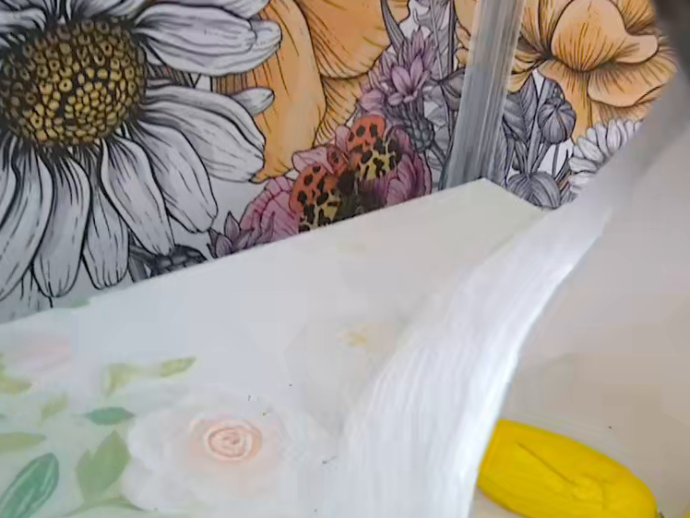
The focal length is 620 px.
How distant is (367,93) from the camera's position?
67.5cm

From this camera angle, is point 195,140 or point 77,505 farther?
point 195,140

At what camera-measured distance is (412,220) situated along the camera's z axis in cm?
66.3

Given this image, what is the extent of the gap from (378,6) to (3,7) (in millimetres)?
312

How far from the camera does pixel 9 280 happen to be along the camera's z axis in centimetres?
53.0

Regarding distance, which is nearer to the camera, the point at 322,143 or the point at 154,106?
the point at 154,106

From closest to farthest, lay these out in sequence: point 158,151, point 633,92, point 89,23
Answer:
1. point 89,23
2. point 158,151
3. point 633,92

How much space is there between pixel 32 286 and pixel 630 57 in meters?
0.586

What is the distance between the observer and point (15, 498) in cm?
35.9

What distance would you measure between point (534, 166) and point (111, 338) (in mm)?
515

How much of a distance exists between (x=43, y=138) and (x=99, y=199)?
59mm

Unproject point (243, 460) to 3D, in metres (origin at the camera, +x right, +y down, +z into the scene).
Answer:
(-0.059, 0.117, 0.385)

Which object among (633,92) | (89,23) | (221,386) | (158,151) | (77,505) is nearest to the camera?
(77,505)

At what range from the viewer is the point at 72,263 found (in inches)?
21.84

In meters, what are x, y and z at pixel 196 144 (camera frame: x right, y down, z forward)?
(-0.118, -0.085, 0.579)

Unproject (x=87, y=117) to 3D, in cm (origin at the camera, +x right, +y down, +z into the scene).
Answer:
(-17.9, -9.1, 51.8)

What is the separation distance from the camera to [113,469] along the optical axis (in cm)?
37.7

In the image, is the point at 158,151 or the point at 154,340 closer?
the point at 154,340

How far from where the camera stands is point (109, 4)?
49.7 cm

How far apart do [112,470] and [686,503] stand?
358 mm

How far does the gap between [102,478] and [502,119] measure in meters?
0.597

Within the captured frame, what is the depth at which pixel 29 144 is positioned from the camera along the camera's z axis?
1.646 ft

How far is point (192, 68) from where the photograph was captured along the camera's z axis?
55.0cm
